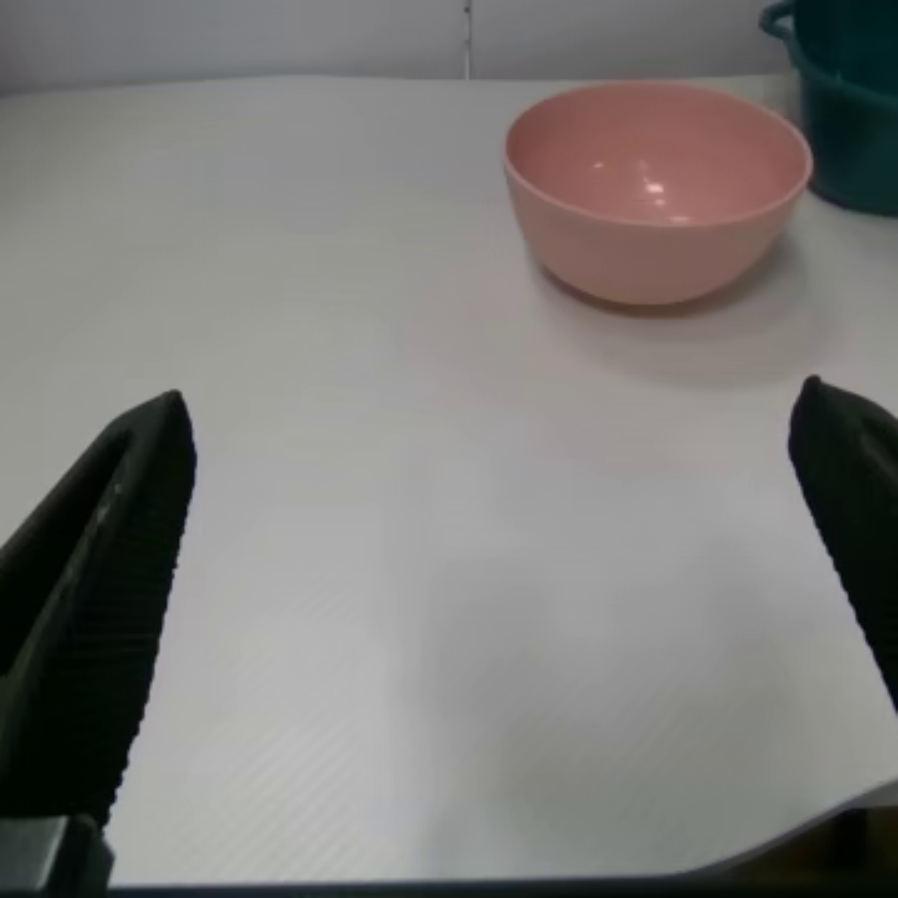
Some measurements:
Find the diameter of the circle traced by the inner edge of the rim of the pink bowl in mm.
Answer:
About 142 millimeters.
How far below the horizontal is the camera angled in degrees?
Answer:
About 47°.
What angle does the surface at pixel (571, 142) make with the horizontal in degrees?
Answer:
About 69°.
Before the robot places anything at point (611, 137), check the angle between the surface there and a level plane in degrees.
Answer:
About 70°.
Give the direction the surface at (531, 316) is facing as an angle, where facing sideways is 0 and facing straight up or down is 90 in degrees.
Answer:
About 90°.
